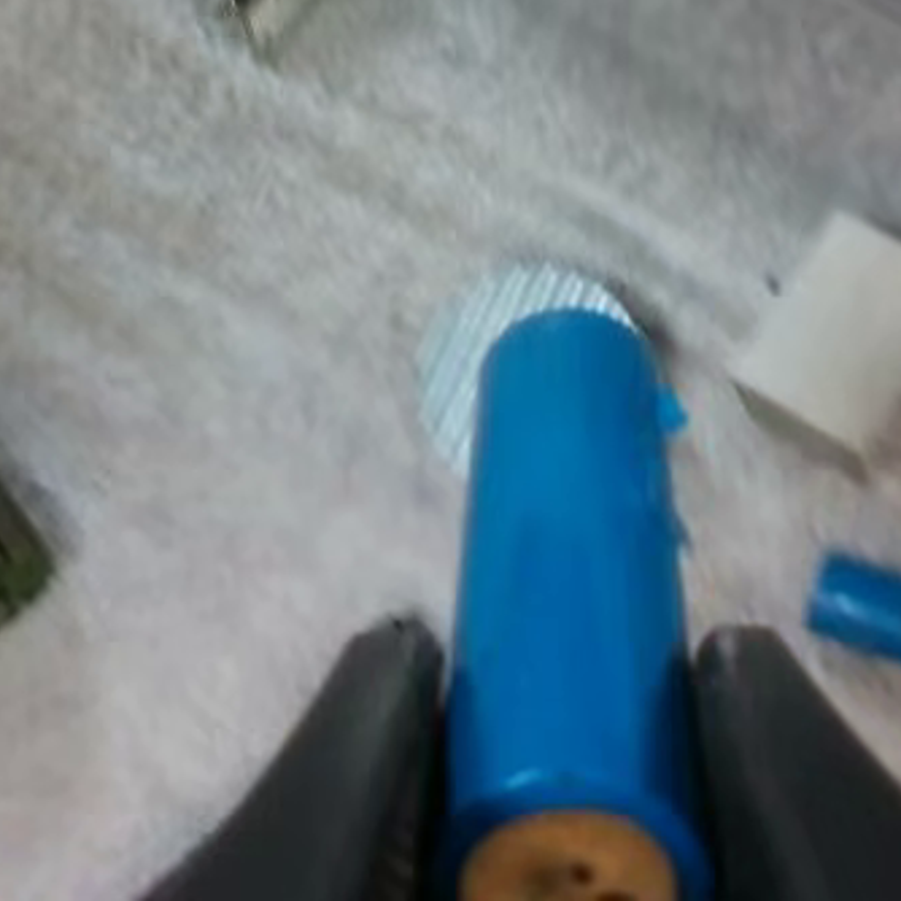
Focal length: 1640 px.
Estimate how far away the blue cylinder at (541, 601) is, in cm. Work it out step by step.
True span ≈ 1.5 cm
Edge pixels: (460, 599), (681, 607)
Span in the image = √((681 - 460)² + (607 - 599)²) = 221 px
Distance from the camera = focal length · true span / span in the image = 1640 · 1.5 / 221 = 11.1 cm
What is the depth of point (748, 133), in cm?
36.5
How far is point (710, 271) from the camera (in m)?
0.361
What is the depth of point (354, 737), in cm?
9.1
